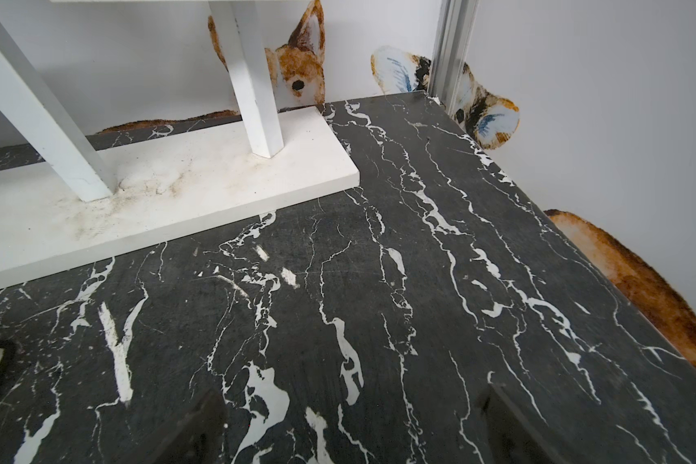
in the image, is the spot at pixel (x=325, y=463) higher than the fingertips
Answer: Nope.
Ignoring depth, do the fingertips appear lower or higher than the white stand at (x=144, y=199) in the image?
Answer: Lower.
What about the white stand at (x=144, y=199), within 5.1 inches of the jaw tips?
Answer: Nope.
